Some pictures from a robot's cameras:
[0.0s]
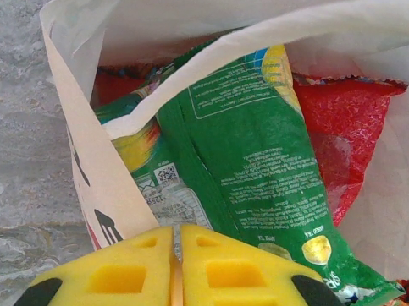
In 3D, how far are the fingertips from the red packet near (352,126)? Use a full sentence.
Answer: The separation between the fingertips and the red packet near (352,126) measures 13 centimetres.
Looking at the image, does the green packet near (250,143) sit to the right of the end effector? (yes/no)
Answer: Yes
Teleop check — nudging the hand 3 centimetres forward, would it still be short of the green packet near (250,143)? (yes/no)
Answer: Yes
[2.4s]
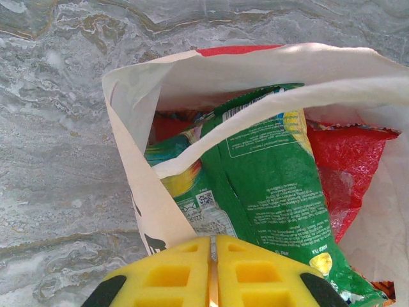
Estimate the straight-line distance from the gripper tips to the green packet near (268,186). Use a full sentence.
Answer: Right now, the green packet near (268,186) is 6 centimetres from the gripper tips.
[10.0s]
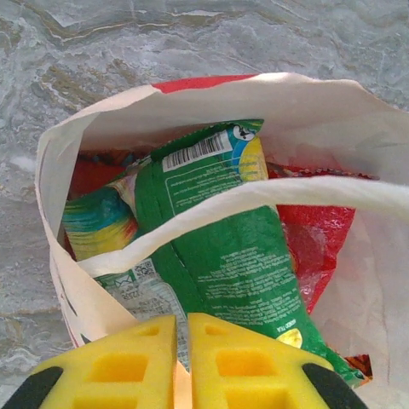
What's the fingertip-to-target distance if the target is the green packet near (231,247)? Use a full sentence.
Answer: Distance from the claw tips to the green packet near (231,247) is estimated at 6 centimetres.
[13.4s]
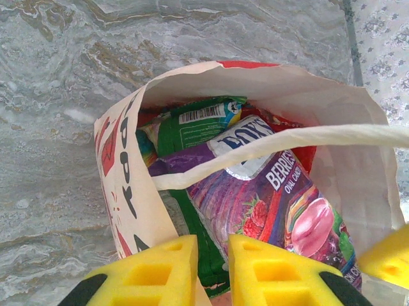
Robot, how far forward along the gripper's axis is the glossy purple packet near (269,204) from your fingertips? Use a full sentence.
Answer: In the pointing direction, the distance still to close between the jaws and the glossy purple packet near (269,204) is 4 centimetres.
